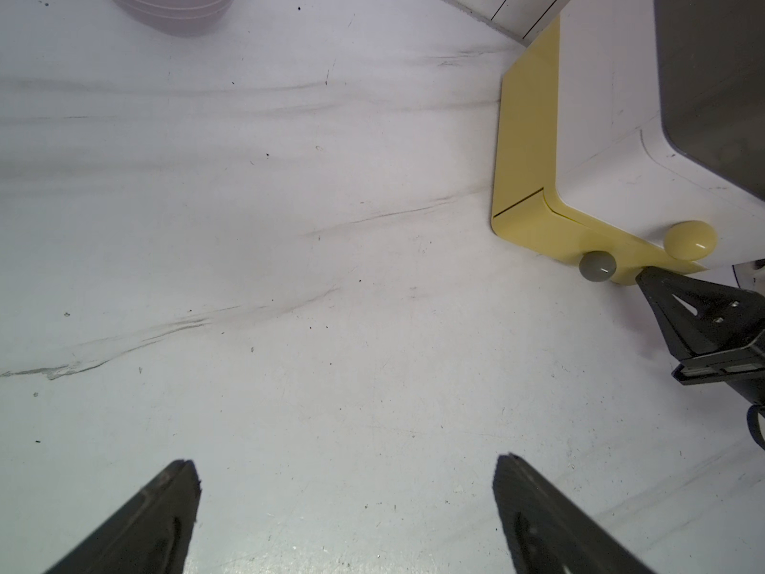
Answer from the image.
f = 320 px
### How far left or right of the fingertips is the yellow tier at x=525, y=149? Give it in centimeters. Digits only. Count right as positive.
17.8

### How far is the yellow tier at x=525, y=149 from the tool's pointing line, up or down, in the wrist camera image? Give it in centimeters. Digits only. Count up as positive.
6.0

### Along the approach vector, what's the offset from the TCP to the yellow tier at x=525, y=149? Give it in centimeters. Digits only.
26.4

